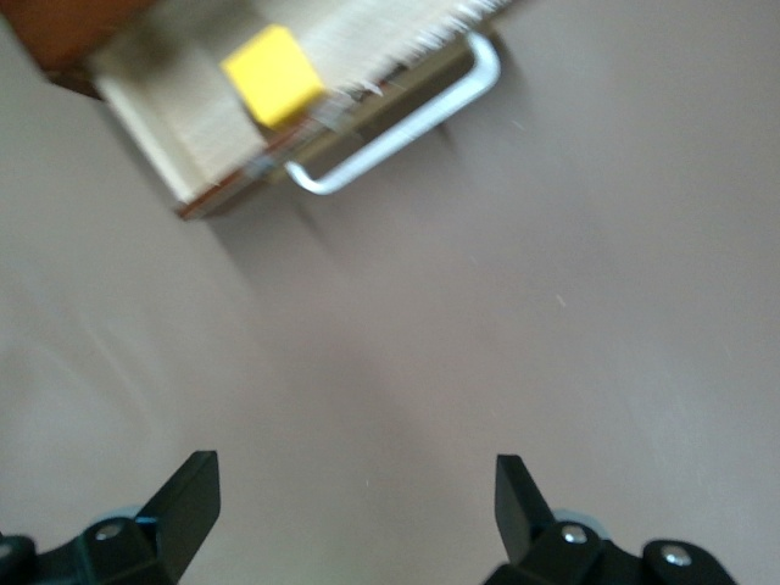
Question: Which side of the frame, right or left, would you cut away to lose the yellow block at x=269, y=70 while keeping the handle?
Answer: Left.

Question: Suppose the handle stays put and the yellow block at x=269, y=70 gets nudged away from it. Seen from the camera, does the yellow block at x=269, y=70 slide left or right?
Answer: Left.

